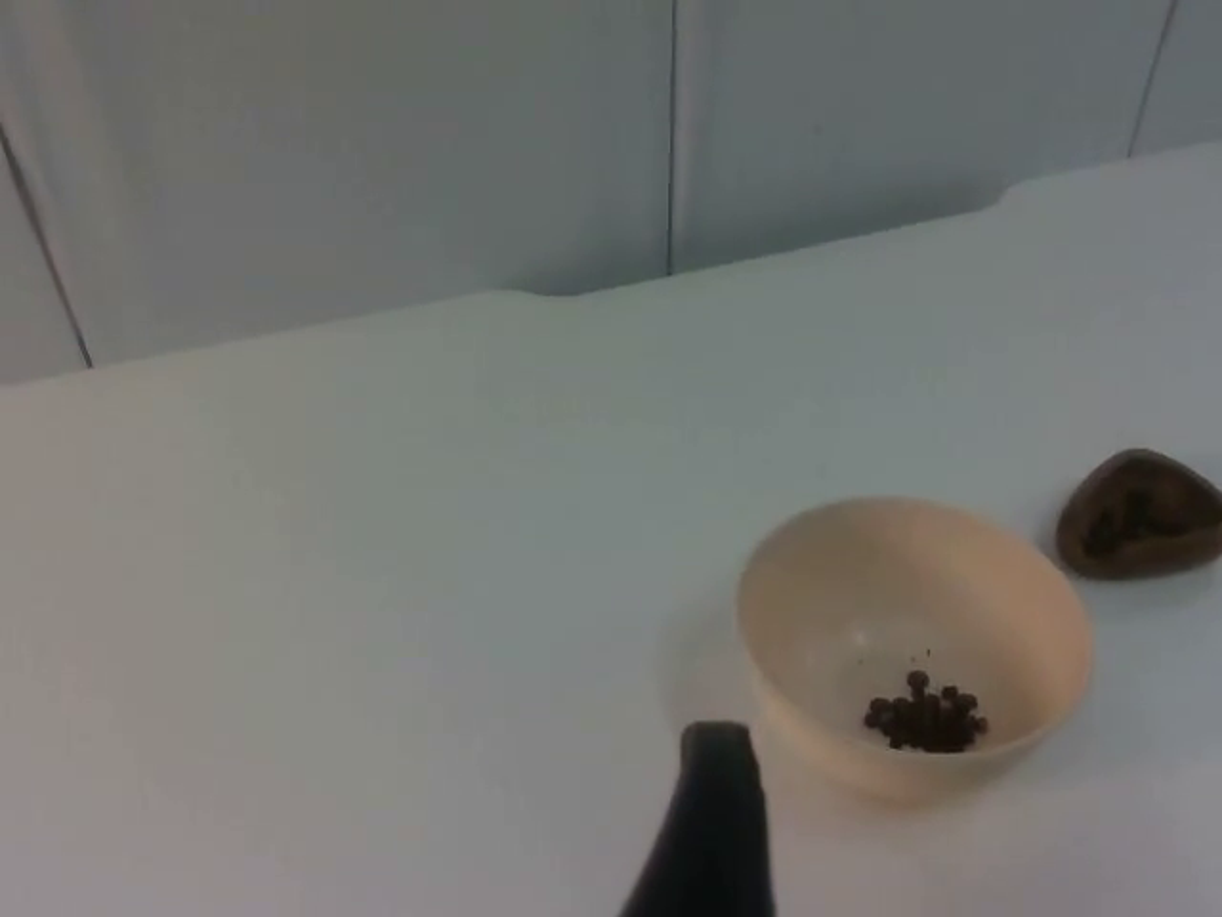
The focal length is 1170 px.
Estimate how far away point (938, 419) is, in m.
0.703
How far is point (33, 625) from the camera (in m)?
0.585
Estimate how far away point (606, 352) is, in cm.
76.1
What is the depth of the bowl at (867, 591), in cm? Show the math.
Actual size ~ 14.7 cm
Edge pixels: (756, 687), (1076, 594)
Size in the image = sqrt((1076 - 756)**2 + (687 - 594)**2) = 333 px
Distance = focal length * actual size / size in the image = 1170 * 14.7 / 333 = 51.6 cm
